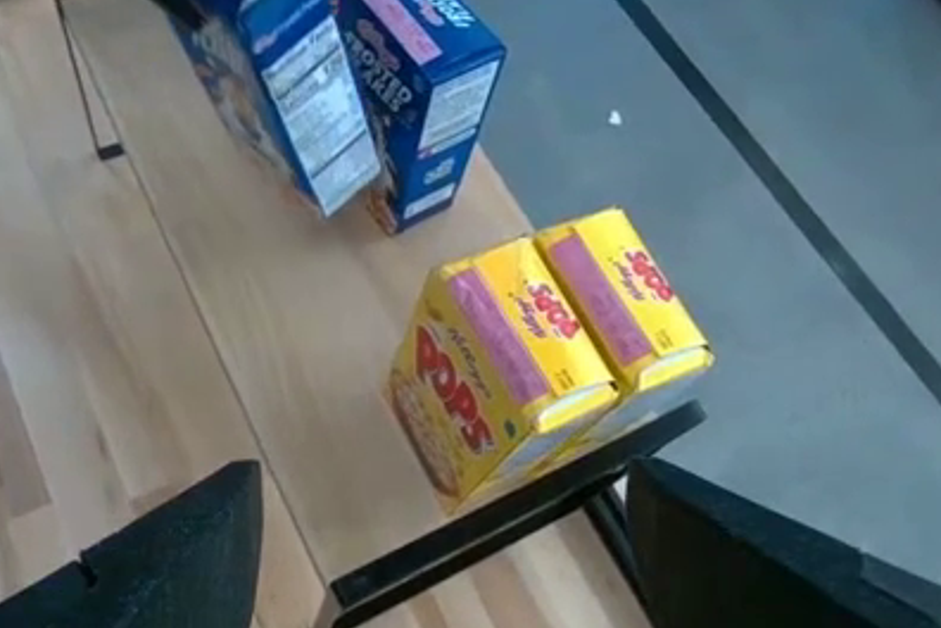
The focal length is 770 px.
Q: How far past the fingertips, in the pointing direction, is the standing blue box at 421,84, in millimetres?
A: Something like 259mm.
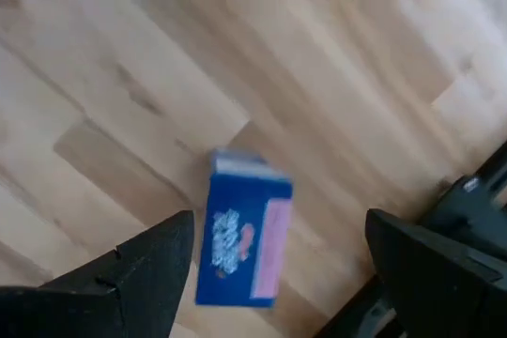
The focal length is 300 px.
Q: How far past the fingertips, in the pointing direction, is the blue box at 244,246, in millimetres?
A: Something like 36mm.
